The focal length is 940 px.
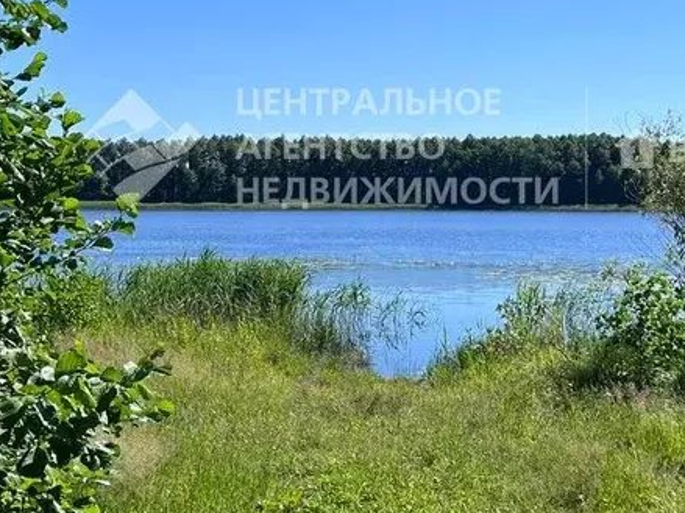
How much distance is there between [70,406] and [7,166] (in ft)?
3.03

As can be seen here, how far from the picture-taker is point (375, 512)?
6.14 metres

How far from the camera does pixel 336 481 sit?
6.81 m

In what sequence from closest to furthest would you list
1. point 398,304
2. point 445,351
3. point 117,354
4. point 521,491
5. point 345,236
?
point 521,491
point 117,354
point 445,351
point 398,304
point 345,236

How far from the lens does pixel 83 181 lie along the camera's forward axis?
12.0 feet

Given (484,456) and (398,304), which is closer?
(484,456)

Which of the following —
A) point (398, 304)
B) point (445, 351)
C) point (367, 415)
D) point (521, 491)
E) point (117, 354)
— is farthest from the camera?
point (398, 304)

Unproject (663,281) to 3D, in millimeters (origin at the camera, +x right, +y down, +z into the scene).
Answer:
(3698, 289, 10494)

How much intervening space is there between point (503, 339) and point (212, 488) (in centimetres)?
656

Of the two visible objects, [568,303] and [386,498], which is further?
[568,303]

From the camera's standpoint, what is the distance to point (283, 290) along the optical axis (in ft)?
48.6

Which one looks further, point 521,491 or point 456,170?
point 456,170

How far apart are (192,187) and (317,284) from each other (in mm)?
29593

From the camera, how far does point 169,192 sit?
46524 millimetres

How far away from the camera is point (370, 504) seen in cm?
629

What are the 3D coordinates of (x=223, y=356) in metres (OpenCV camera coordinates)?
(-1.43, 1.21, 12.06)

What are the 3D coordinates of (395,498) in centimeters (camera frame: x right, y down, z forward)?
(37, 158, 638)

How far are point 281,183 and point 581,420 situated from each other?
129ft

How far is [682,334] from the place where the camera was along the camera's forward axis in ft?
32.3

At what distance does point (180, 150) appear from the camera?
2045 cm

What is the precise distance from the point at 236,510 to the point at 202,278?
915 centimetres

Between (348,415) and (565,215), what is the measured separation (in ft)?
129

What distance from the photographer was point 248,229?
44.5 metres
